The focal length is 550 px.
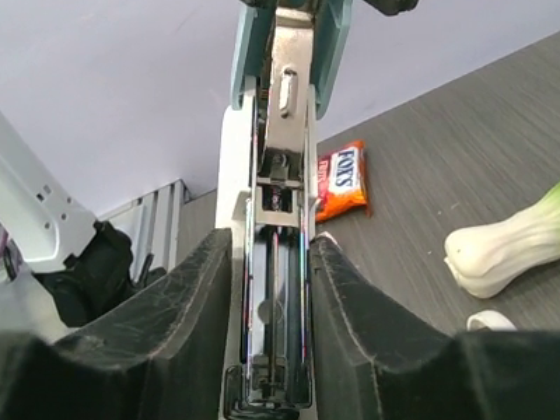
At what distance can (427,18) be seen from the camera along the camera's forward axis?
772 mm

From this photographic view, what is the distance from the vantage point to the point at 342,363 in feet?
0.242

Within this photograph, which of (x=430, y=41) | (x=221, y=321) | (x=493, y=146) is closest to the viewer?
(x=221, y=321)

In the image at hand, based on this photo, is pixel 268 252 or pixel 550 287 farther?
pixel 550 287

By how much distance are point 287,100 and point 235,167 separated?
0.023 m

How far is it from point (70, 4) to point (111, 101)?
14.4 centimetres

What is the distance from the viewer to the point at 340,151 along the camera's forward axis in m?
0.684

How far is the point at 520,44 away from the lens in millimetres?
807

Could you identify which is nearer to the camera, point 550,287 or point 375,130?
point 550,287

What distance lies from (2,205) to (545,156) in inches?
20.79

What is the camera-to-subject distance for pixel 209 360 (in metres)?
0.105

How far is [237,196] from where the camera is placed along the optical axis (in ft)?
0.469

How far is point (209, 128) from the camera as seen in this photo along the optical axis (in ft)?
2.732

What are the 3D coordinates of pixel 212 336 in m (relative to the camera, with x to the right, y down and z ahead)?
(-0.013, 0.025, 0.108)

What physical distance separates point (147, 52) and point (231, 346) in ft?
2.294

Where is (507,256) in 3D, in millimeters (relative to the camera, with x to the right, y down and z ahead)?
(179, 37, 435)

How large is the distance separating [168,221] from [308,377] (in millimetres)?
688

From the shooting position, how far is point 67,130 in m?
0.814

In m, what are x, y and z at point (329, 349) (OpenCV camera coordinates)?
(0.008, 0.022, 0.090)

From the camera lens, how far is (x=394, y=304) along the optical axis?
3.72 inches

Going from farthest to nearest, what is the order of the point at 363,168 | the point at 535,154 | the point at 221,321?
the point at 363,168 → the point at 535,154 → the point at 221,321

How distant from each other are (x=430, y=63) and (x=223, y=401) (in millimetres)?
770

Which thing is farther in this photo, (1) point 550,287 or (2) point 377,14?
(2) point 377,14
